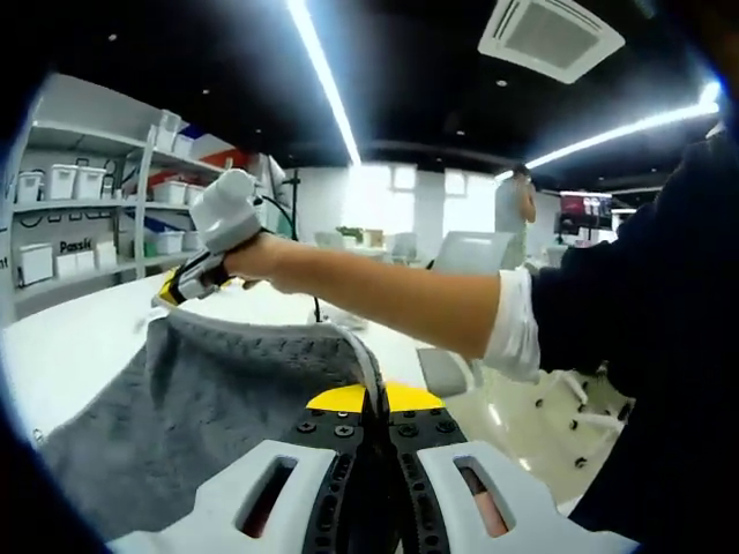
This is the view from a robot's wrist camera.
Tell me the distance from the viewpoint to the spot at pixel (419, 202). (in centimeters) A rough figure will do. Approx. 563 centimeters
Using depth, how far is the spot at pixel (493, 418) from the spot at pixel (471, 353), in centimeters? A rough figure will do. Approx. 151 centimeters
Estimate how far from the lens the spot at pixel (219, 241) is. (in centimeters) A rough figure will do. Approx. 21 centimeters
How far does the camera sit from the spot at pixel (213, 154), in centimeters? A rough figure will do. Approx. 310 centimeters
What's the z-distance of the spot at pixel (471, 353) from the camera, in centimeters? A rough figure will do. Approx. 22 centimeters
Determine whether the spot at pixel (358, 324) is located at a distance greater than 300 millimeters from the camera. Yes
